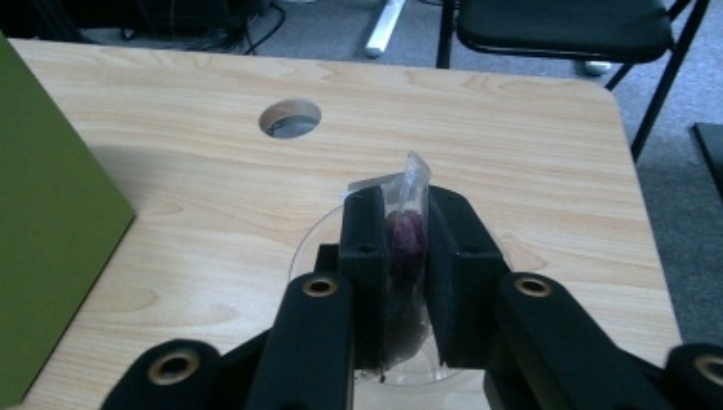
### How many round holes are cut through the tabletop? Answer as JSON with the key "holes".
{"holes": 1}

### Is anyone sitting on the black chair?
No, the black chair is empty.

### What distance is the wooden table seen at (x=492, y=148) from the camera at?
29.8 centimeters

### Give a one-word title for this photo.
Gripping

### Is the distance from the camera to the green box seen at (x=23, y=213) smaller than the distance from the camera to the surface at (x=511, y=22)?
yes

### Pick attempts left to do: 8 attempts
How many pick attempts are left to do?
8 attempts

